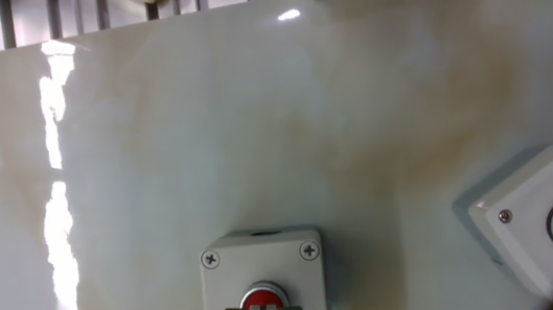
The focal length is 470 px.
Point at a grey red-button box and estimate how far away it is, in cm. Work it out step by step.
Position in the image: (262, 273)
Opposite edges: (201, 278), (324, 271)
Apparent size = sqrt((324 - 201)^2 + (278 - 271)^2) = 123 px
True size: about 7.2 cm
Depth = focal length * true size / apparent size = 470 * 7.2 / 123 = 27.5 cm
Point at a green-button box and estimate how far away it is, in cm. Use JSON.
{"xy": [551, 230], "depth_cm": 26.8}
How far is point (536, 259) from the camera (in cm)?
27.3
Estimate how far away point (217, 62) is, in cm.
36.2
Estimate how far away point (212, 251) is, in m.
0.279
